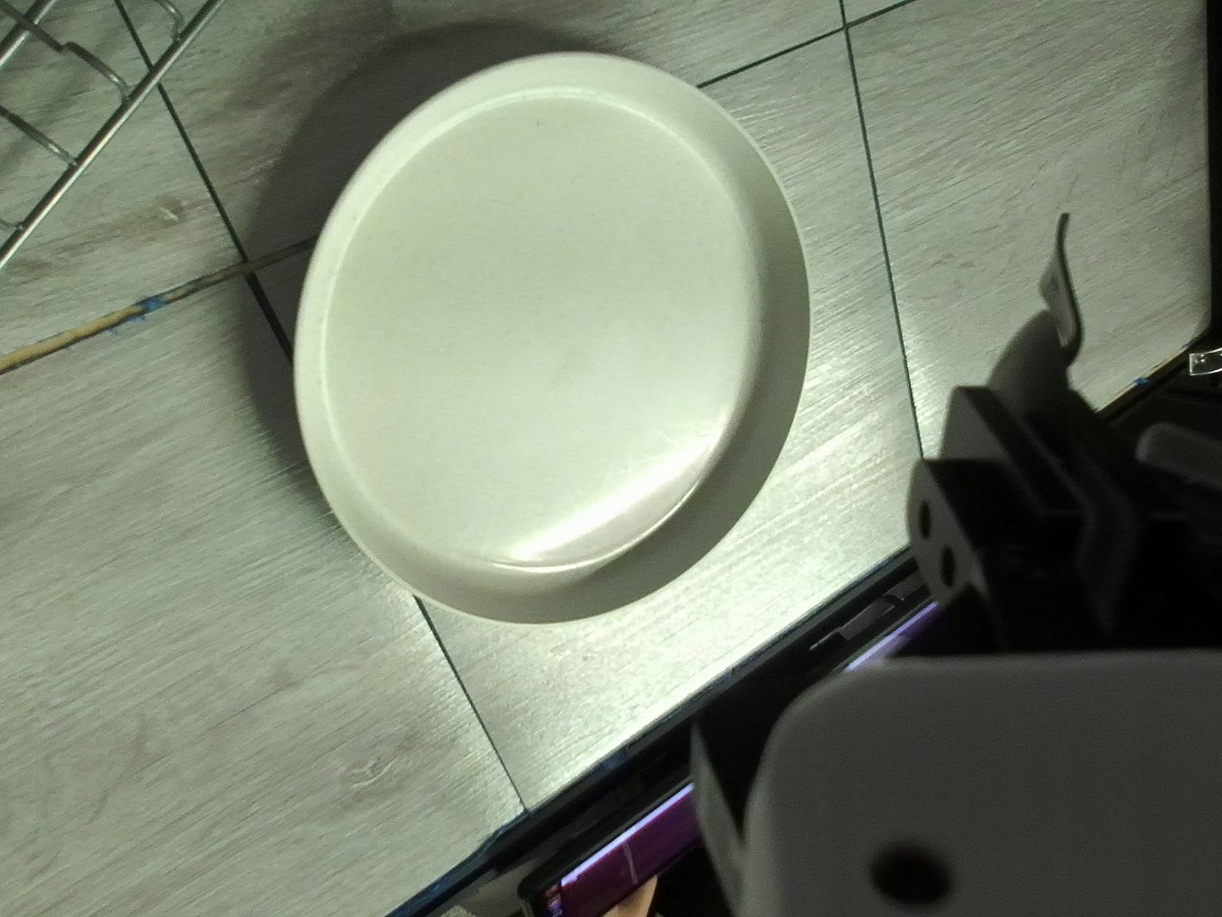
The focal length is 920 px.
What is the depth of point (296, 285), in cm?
35.5
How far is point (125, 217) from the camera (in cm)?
31.9
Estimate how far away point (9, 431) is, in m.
0.318
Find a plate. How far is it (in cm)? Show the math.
Location: (550, 345)
Edges: (496, 617), (608, 56)
Span in the image = sqrt((608 - 496)^2 + (617 - 56)^2) = 572 px
True span: about 25.0 cm
Distance from the camera = focal length * true span / span in the image = 920 * 25.0 / 572 = 40.2 cm
